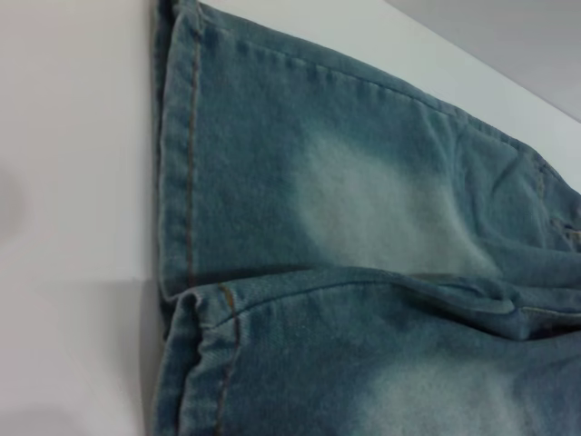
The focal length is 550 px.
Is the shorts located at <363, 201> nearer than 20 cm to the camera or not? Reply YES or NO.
NO
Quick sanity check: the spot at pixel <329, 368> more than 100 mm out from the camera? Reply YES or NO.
YES
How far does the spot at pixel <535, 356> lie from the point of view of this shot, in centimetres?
32.1 cm
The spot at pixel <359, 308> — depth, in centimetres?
23.1 cm
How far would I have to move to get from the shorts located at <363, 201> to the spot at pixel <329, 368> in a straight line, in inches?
4.5 in
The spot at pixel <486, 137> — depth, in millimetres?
431 mm
